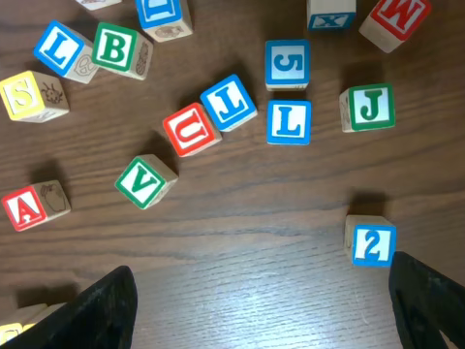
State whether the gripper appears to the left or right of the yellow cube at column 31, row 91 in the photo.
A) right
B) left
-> A)
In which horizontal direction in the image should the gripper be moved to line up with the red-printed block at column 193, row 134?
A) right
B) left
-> B)
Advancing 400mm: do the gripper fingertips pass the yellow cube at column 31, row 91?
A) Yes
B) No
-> A)
